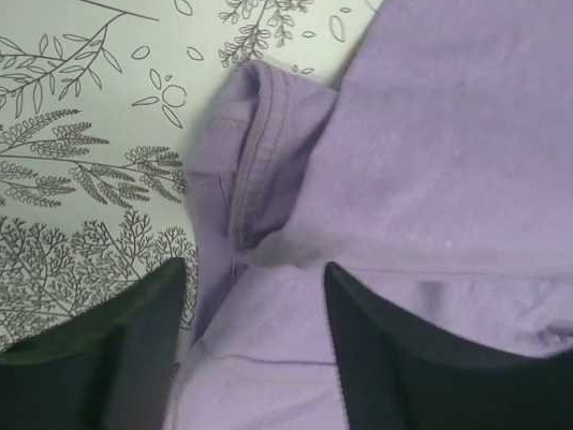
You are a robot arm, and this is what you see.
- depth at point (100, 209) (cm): 15
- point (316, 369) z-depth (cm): 23
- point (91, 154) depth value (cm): 15
